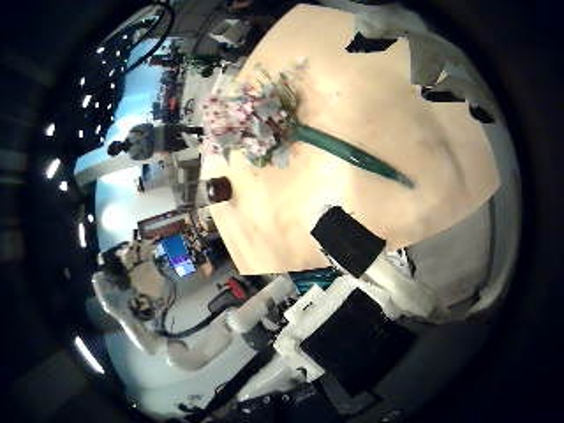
What is the distance between the camera and the point at x=230, y=284?
Answer: Around 77.8 inches
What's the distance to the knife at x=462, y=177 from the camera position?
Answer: Not found
How far is the bouquet from me, looking through this camera?
Answer: Around 9.9 inches
How much distance lies between the point at x=214, y=198 and the point at x=191, y=289, point to point?
Answer: Around 114.8 inches
How far does the tabletop at x=362, y=124 lie from the point of view of this shot?
Answer: Around 8.2 inches
